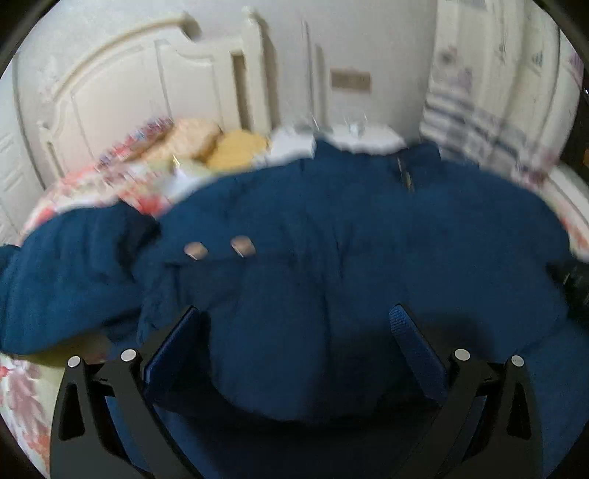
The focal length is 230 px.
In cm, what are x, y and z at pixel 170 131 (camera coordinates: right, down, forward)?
(-46.8, -41.7, 68.3)

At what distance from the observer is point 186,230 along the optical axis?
177 millimetres

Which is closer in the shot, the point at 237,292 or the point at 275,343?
the point at 275,343

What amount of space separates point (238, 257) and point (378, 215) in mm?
110

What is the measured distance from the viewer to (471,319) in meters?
0.100

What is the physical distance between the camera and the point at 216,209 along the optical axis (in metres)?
0.197

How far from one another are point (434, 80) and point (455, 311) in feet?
2.691

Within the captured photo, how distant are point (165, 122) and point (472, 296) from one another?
94.6 centimetres

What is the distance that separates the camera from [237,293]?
128mm

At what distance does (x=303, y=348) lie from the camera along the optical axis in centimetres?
10.1

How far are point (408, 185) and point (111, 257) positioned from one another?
27.8cm

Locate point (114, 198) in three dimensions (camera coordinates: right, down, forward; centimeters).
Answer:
(-23.9, -5.8, 22.4)

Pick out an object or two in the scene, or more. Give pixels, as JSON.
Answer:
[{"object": "sleeve", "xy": [66, 272]}]

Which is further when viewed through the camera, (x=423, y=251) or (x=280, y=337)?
(x=423, y=251)

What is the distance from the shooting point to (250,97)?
0.758 m

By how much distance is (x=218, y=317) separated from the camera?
117 mm

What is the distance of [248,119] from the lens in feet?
2.774
